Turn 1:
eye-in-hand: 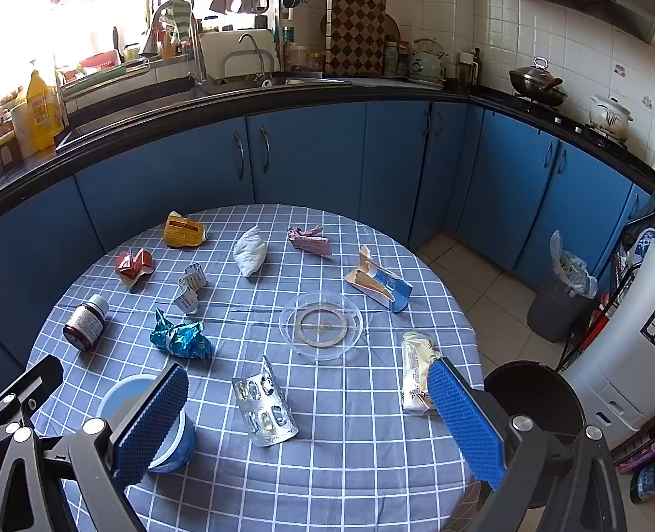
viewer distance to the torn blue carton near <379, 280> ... 37.3 centimetres.
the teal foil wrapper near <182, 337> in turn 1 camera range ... 27.3 centimetres.
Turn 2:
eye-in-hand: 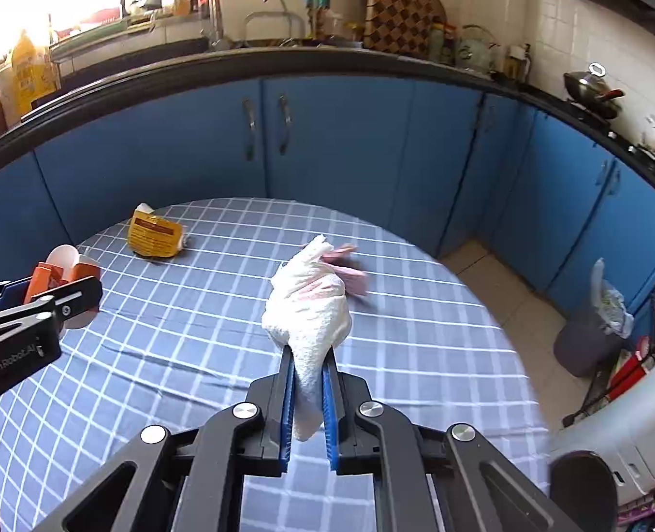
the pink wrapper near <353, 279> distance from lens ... 24.7 centimetres.
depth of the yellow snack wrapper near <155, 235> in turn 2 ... 27.5 centimetres.
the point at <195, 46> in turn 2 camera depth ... 65.6 centimetres.
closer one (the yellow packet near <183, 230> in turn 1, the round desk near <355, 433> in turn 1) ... The round desk.
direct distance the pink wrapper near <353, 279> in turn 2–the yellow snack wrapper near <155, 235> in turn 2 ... 21.0 centimetres.
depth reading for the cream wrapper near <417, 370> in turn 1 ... 26.3 centimetres.
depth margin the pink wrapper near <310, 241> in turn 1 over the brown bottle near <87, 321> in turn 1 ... 14.5 centimetres.
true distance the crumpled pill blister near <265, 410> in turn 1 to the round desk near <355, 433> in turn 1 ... 8.4 centimetres.
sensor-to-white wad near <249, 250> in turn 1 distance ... 38.4 centimetres.
